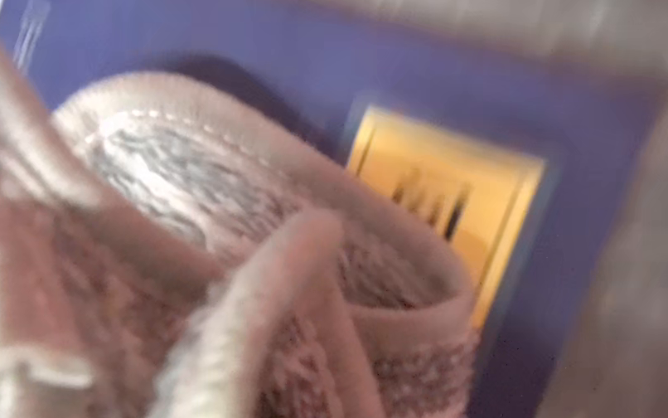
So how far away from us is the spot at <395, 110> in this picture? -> 112 millimetres from the camera.
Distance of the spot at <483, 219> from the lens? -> I'd estimate 107 millimetres.
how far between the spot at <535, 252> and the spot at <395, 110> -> My estimate is 35 millimetres.
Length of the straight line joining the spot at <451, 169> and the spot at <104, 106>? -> About 65 millimetres.
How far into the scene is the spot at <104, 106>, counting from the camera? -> The spot at <104, 106> sits about 99 millimetres away.
